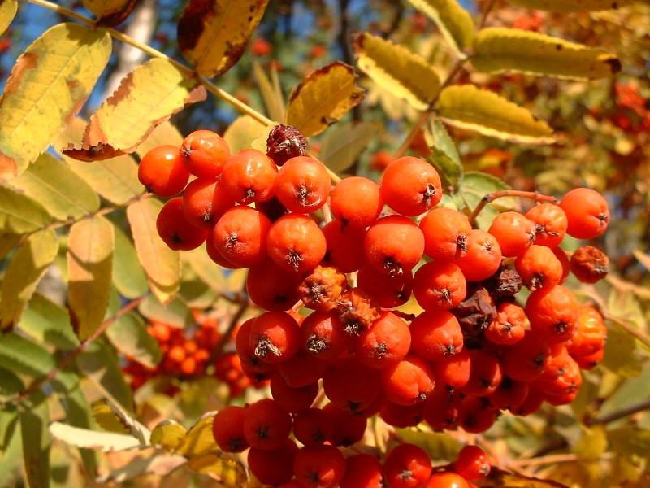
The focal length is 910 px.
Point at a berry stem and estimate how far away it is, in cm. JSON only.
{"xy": [509, 193], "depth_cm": 15.7}
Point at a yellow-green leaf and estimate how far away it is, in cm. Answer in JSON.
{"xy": [539, 54], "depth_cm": 18.5}
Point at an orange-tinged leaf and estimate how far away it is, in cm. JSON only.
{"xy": [136, 109], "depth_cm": 15.1}
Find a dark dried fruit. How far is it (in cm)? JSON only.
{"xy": [285, 144], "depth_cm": 13.9}
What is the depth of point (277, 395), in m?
0.144
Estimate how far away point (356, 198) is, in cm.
13.4
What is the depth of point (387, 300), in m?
0.140
